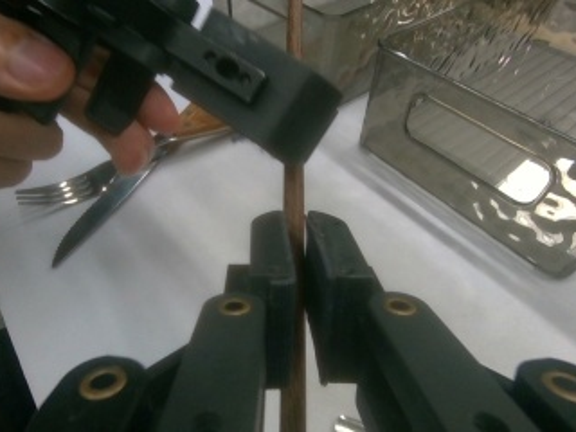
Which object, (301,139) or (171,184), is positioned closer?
(301,139)

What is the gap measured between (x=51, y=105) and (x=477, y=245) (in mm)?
226

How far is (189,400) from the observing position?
0.157 feet

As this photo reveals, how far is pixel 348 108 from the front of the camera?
1.041ft

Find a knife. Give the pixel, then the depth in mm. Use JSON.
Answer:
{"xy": [108, 207], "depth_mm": 239}

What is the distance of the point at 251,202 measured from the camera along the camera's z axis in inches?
9.78

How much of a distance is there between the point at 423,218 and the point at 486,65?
201 mm

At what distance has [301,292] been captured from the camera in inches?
3.52

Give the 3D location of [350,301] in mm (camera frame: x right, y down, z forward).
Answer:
(11, 16, 73)

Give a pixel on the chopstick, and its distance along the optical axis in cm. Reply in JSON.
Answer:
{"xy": [294, 191], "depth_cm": 9.4}

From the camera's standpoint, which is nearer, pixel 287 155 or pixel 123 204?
pixel 287 155

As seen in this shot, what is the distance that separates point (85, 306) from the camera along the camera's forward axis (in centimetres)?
19.7

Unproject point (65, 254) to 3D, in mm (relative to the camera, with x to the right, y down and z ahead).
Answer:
(-128, 22, 216)

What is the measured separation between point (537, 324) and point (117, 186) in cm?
25.2

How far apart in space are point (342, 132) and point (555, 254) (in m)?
0.155

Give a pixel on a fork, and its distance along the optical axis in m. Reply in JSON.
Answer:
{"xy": [72, 191], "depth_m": 0.246}

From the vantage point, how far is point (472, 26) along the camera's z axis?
0.297 metres

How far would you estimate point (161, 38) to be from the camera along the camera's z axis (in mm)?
94

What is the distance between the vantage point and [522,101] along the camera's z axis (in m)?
0.330

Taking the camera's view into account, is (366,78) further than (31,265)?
Yes
